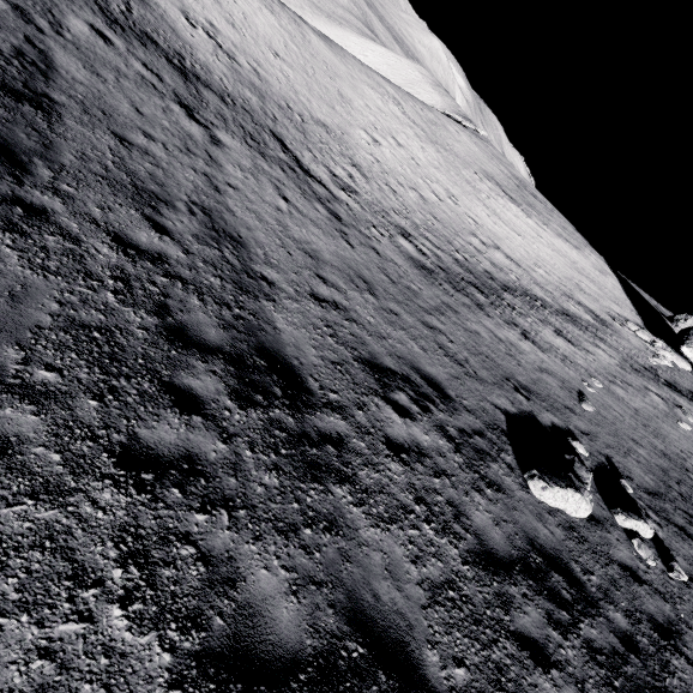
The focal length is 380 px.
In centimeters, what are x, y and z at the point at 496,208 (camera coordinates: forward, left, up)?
(2957, -1191, 1094)

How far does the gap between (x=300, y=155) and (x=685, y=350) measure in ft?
83.3

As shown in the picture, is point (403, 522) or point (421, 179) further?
point (421, 179)

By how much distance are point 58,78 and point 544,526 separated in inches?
570

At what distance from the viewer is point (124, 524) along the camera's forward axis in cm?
383

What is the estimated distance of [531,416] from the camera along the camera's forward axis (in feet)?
35.9

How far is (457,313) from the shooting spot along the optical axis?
14.1 metres

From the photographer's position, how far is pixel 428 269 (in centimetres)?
1596

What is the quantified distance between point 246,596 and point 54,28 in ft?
48.4

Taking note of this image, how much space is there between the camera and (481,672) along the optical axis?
473cm

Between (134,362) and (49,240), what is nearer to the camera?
(134,362)

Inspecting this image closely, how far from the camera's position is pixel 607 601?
22.4 feet

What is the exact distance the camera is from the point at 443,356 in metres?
10.9

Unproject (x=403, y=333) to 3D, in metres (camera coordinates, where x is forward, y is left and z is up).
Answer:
(10.58, -1.60, 0.36)

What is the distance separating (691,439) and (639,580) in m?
12.0

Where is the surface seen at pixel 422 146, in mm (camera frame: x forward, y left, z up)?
(29245, -5966, 15514)

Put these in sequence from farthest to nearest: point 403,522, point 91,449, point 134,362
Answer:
point 403,522
point 134,362
point 91,449

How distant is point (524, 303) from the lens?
19.1 meters

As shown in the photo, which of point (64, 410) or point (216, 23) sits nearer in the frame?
point (64, 410)

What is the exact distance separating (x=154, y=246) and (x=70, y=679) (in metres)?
6.15

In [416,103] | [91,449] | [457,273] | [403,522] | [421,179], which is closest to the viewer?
[91,449]

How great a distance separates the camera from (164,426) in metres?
4.77

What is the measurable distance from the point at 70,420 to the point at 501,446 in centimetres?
823
